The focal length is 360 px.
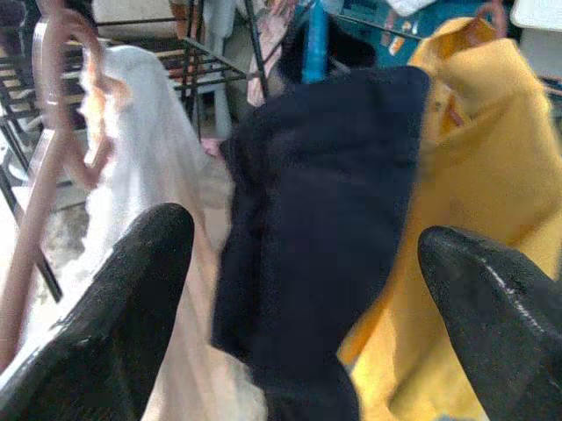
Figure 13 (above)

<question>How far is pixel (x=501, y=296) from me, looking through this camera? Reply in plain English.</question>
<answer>Relative to the camera, pixel (x=501, y=296) sits at a depth of 2.8 inches.</answer>
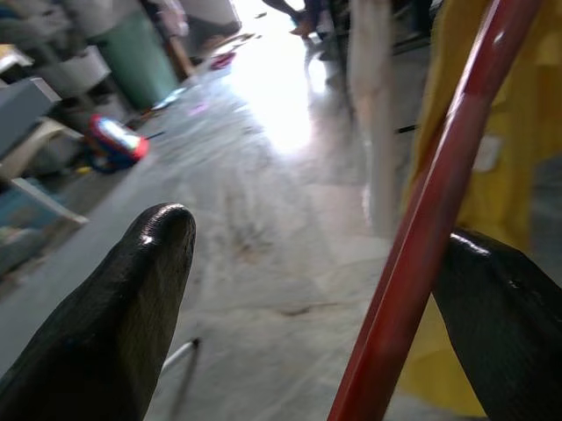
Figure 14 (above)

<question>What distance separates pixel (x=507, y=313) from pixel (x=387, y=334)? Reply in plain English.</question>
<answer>The real-world distance between pixel (x=507, y=313) and pixel (x=387, y=334) is approximately 0.9 inches.</answer>
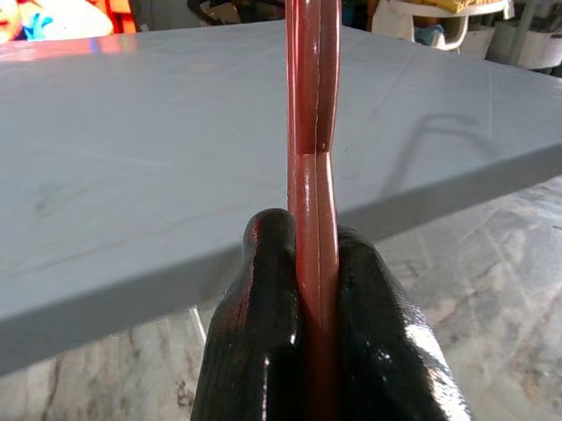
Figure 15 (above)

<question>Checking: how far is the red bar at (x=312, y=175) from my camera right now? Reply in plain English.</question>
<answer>The depth of the red bar at (x=312, y=175) is 3.1 inches.</answer>
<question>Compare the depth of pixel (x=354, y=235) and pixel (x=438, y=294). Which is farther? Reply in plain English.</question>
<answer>Given pixel (x=354, y=235) and pixel (x=438, y=294), the farther one from the lens is pixel (x=438, y=294).</answer>
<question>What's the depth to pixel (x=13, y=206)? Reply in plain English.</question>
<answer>Pixel (x=13, y=206) lies at roughly 9.2 inches from the camera.</answer>
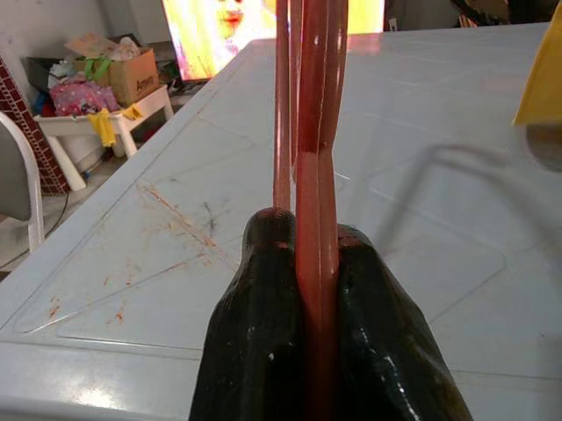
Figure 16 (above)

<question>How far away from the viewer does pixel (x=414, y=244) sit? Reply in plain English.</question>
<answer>The range from the camera to pixel (x=414, y=244) is 8.8 inches.</answer>
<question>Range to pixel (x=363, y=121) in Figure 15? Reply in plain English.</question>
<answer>The scene depth at pixel (x=363, y=121) in Figure 15 is 13.5 inches.</answer>
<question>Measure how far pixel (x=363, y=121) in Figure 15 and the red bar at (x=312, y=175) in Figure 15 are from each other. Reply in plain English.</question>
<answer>Measured point to point, pixel (x=363, y=121) in Figure 15 and the red bar at (x=312, y=175) in Figure 15 are 11.2 inches apart.</answer>
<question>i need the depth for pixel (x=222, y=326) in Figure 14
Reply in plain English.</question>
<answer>From where the picture was taken, pixel (x=222, y=326) in Figure 14 is about 38.3 inches away.</answer>
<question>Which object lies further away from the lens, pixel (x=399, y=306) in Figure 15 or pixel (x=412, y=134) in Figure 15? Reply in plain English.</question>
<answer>Between pixel (x=399, y=306) in Figure 15 and pixel (x=412, y=134) in Figure 15, the object deeper in the scene is pixel (x=412, y=134) in Figure 15.</answer>
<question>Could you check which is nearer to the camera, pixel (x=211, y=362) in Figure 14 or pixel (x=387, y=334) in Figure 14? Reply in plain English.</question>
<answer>Out of pixel (x=211, y=362) in Figure 14 and pixel (x=387, y=334) in Figure 14, closest to the camera is pixel (x=387, y=334) in Figure 14.</answer>
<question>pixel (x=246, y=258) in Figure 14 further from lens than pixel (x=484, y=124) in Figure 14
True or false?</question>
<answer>true</answer>
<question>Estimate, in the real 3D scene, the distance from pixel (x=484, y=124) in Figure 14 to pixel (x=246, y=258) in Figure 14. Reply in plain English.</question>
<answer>The actual distance between pixel (x=484, y=124) in Figure 14 and pixel (x=246, y=258) in Figure 14 is close to 42.2 inches.</answer>
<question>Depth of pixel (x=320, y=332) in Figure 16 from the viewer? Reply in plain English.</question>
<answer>The range from the camera to pixel (x=320, y=332) in Figure 16 is 2.5 inches.</answer>
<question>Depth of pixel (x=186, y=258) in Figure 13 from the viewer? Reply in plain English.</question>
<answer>The estimated depth of pixel (x=186, y=258) in Figure 13 from the camera is 4.0 inches.</answer>
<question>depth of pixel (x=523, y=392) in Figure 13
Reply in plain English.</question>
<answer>In camera coordinates, pixel (x=523, y=392) in Figure 13 has a depth of 2.5 inches.</answer>
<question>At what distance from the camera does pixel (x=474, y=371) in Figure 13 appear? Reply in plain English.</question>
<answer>Measured from the camera, pixel (x=474, y=371) in Figure 13 is 3.0 inches away.</answer>
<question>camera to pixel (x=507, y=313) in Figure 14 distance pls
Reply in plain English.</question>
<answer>Judging by eye, pixel (x=507, y=313) in Figure 14 is 2.6 inches from the camera.</answer>
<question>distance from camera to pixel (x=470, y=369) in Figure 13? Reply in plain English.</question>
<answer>The distance from the camera to pixel (x=470, y=369) in Figure 13 is 3.0 inches.</answer>
